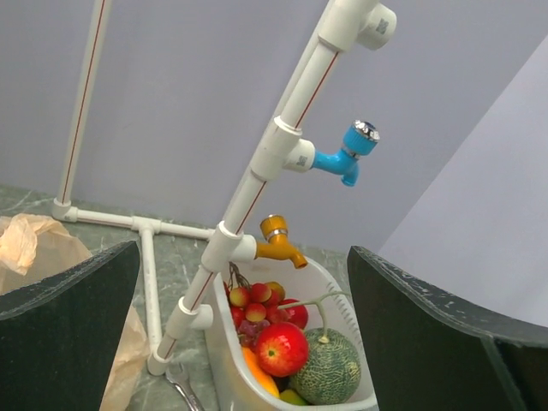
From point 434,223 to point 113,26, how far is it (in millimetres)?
968

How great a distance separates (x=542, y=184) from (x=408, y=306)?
989 mm

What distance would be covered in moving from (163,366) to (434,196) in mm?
904

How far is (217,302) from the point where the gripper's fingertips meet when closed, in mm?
476

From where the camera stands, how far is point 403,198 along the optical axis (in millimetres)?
1158

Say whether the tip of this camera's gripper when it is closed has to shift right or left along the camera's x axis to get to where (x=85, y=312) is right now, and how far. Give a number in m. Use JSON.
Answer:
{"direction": "left", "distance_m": 0.040}

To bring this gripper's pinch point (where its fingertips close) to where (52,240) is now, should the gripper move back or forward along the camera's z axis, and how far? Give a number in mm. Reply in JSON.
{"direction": "forward", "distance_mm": 227}

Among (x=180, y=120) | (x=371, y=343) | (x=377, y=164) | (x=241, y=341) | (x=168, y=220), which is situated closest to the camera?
(x=371, y=343)

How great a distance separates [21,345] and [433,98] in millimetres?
1059

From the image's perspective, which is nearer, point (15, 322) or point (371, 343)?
point (15, 322)

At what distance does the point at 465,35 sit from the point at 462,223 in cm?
47.7

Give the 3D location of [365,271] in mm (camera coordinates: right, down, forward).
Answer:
(31, 22, 126)

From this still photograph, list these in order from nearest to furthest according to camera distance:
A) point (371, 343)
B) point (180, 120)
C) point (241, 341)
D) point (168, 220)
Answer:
1. point (371, 343)
2. point (241, 341)
3. point (180, 120)
4. point (168, 220)

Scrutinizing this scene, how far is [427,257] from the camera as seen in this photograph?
1101 mm

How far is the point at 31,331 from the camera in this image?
7.7 centimetres

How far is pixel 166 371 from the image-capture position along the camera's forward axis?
1.993 ft

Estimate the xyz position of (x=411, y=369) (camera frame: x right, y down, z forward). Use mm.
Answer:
(33, 40, 90)

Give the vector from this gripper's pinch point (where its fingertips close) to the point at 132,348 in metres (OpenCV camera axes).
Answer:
(-0.169, 0.165, 0.313)

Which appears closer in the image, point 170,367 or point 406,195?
point 170,367

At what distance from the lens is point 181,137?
84.7cm

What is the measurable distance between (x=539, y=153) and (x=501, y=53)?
0.878 feet

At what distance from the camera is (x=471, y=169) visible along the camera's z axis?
104.4cm

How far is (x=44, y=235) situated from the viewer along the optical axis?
36.1cm

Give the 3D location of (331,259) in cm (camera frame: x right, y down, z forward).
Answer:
(18.0, 17.1, 116.8)

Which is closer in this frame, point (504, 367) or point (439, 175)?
point (504, 367)

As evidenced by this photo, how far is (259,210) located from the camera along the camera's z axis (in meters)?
1.038

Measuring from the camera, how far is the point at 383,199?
3.738ft
